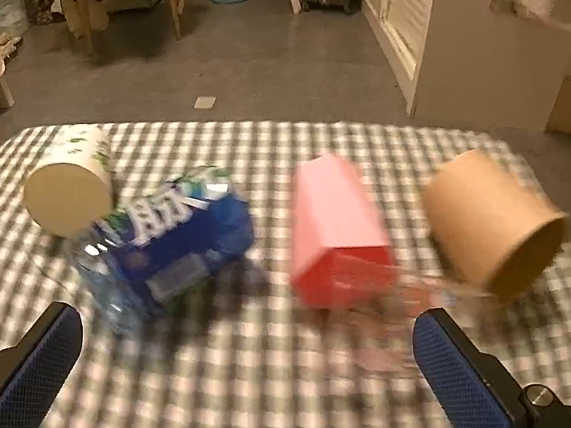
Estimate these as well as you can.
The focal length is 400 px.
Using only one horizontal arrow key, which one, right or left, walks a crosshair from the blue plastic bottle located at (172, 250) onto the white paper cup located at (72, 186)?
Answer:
left
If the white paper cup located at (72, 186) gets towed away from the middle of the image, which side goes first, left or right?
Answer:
left
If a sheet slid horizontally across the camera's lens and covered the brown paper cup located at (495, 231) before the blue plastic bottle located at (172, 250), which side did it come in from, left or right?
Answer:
right
